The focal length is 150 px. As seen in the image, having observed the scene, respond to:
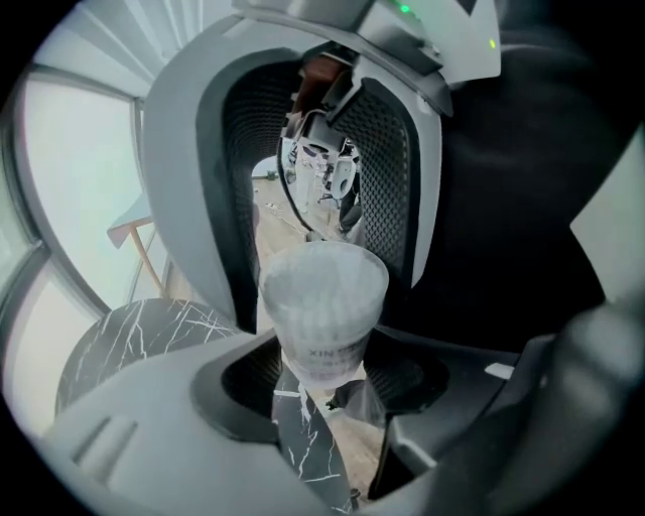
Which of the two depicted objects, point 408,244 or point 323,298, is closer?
point 323,298

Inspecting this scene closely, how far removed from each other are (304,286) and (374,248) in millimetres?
63

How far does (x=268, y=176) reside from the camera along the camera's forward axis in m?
3.532

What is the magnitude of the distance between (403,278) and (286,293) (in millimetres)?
66

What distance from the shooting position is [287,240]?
1.823 m

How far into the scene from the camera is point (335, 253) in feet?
0.211

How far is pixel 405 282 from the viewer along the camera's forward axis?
0.262 feet

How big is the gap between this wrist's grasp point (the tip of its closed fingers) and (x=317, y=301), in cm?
7.8

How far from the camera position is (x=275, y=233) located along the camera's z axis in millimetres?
1882

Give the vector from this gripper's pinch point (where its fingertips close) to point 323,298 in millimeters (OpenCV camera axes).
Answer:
(-7, -40, -66)

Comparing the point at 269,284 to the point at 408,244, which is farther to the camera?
the point at 408,244

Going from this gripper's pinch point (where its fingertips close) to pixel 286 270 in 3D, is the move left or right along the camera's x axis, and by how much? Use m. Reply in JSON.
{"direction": "left", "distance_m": 0.021}

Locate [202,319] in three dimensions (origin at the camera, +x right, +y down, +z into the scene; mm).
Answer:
(-298, 166, 305)

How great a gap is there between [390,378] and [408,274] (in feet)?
0.177

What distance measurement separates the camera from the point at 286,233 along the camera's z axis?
192.8 cm

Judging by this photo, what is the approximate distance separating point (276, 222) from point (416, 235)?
7.127ft

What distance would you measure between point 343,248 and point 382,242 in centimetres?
3.6

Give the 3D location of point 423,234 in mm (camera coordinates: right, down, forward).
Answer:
(56, -11, 74)

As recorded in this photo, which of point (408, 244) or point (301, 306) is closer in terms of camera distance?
point (301, 306)

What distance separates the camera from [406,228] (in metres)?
0.073

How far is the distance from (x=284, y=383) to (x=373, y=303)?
345 millimetres

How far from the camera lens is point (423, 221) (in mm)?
72

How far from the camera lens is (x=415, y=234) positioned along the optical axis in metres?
0.072

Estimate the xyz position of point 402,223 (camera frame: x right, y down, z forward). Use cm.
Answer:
(4.3, -1.6, 7.4)
